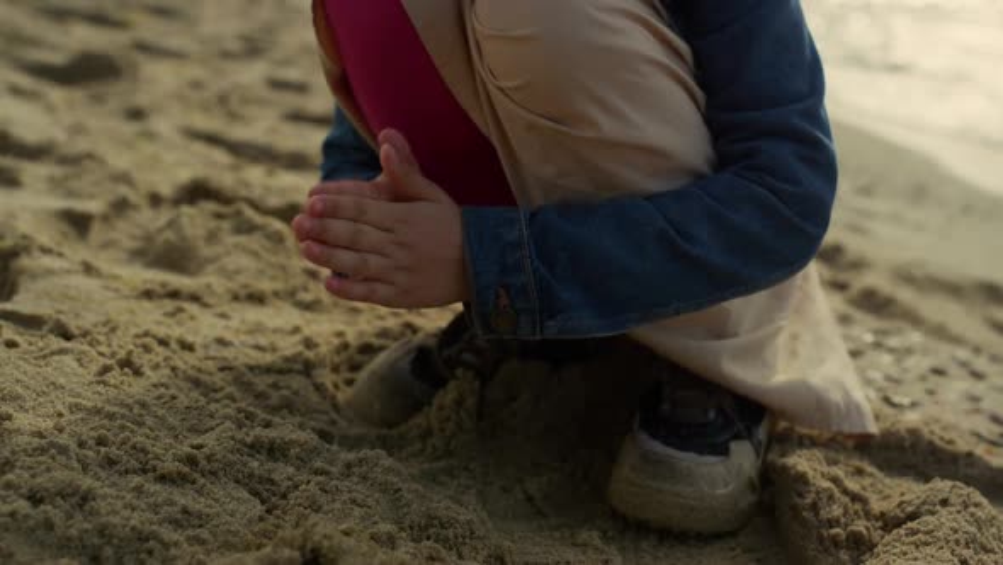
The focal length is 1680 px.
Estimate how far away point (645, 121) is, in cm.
102.6
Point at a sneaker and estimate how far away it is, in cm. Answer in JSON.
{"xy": [691, 458], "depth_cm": 107.4}
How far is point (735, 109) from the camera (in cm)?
103.2
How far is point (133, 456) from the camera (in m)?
0.96
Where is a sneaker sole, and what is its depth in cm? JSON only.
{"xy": [685, 487], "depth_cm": 106.2}
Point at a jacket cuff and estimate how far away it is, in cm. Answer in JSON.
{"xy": [500, 273], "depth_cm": 100.0}
